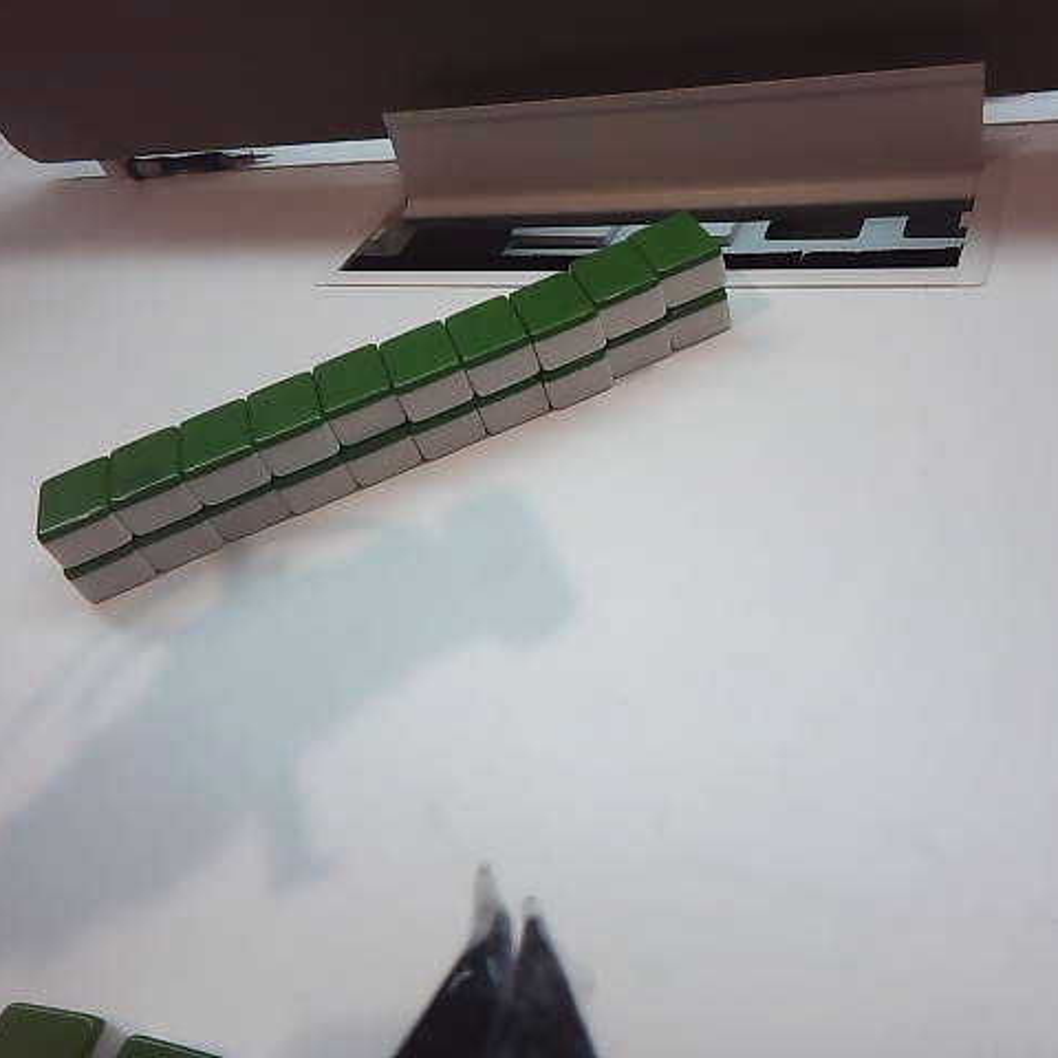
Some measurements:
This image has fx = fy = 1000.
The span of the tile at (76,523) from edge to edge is 3.2 cm.
